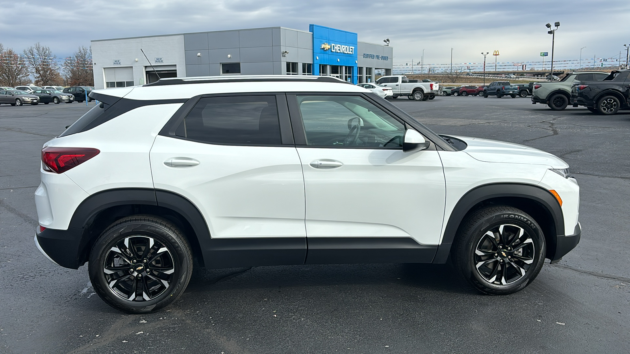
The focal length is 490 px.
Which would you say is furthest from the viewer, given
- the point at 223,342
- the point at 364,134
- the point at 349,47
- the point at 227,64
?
the point at 349,47

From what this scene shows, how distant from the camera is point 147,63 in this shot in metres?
52.6

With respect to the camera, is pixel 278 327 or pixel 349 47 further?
pixel 349 47

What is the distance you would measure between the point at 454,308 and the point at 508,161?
4.02 feet

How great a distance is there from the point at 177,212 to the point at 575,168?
8.31 m

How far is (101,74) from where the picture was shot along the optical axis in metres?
54.7

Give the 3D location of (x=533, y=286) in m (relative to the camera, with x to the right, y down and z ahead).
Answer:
(1.89, 0.95, 4.25)

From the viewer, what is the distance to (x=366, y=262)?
3859mm

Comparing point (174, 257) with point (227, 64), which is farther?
point (227, 64)

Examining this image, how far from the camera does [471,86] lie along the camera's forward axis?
55.5 m

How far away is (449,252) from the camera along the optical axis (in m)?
4.05

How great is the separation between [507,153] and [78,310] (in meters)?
3.64

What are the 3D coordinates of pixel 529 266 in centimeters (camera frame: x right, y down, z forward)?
(174, 73, 399)

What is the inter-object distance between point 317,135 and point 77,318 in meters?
2.30

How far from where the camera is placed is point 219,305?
392 centimetres

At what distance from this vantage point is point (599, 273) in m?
4.46

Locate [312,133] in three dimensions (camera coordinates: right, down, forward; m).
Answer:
(-0.02, -0.34, 3.81)

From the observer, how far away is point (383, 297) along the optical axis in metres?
4.03

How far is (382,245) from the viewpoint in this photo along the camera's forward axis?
380 cm

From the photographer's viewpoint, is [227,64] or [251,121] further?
[227,64]

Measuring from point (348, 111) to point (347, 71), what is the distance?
58.5 m

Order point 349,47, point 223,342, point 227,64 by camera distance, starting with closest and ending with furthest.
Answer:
point 223,342 → point 227,64 → point 349,47

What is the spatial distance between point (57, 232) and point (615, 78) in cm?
2148
